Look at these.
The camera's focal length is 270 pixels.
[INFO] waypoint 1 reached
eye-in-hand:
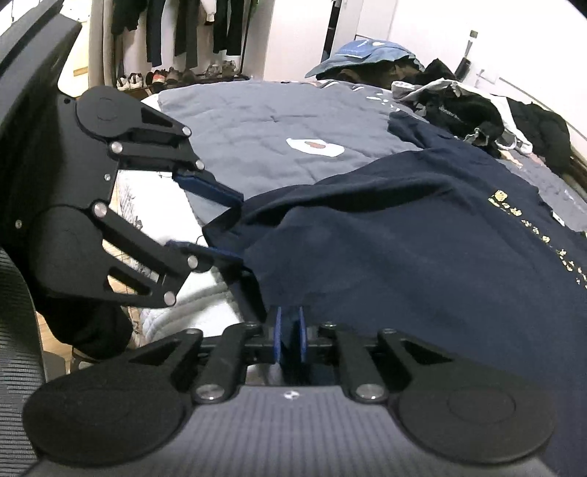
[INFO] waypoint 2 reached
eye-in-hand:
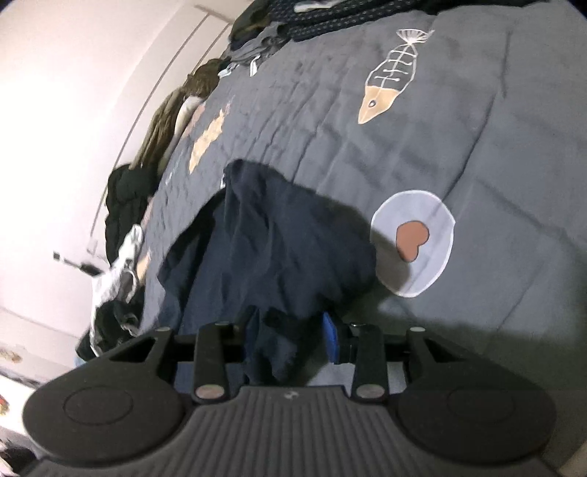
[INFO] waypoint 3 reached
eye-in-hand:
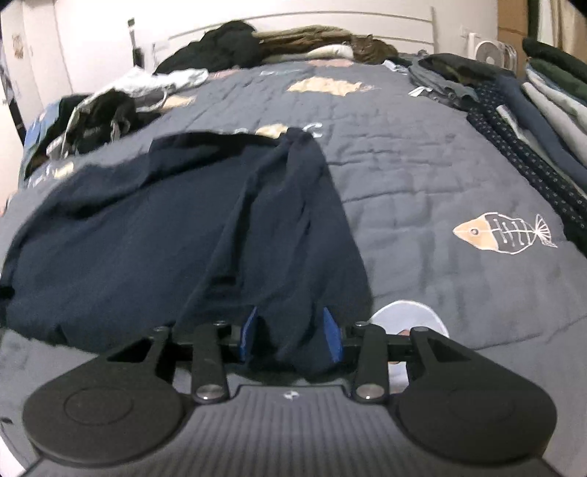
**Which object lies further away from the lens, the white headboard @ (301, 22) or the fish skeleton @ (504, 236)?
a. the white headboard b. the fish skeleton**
a

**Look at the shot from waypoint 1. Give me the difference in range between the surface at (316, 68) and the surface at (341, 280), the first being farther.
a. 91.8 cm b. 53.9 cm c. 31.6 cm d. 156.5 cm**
a

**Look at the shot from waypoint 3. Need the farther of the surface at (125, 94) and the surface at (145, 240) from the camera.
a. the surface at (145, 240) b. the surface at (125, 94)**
b

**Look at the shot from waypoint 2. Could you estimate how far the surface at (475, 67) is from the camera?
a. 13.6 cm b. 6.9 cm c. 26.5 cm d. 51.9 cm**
a

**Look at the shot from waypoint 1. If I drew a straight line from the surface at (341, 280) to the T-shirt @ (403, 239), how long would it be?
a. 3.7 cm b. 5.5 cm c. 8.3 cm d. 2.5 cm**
c

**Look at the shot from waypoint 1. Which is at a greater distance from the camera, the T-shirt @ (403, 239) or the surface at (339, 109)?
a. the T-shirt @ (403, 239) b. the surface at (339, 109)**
b

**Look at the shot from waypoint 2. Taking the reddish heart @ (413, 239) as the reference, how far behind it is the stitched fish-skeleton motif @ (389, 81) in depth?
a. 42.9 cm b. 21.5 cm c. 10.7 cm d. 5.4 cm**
d

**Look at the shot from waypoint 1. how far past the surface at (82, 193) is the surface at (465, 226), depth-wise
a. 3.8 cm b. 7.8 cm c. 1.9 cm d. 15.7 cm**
d

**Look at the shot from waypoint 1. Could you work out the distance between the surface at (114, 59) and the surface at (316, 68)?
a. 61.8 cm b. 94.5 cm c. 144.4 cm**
c

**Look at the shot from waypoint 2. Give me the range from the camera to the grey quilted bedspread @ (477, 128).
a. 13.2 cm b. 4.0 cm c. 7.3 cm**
a

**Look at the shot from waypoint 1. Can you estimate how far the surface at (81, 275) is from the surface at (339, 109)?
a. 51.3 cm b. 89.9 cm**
a

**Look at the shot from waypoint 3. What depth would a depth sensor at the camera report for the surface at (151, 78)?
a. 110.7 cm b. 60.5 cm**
b

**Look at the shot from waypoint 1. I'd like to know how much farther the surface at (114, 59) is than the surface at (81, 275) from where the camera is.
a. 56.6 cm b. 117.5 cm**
b

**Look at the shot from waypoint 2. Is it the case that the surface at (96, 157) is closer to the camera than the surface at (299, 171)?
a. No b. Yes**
a

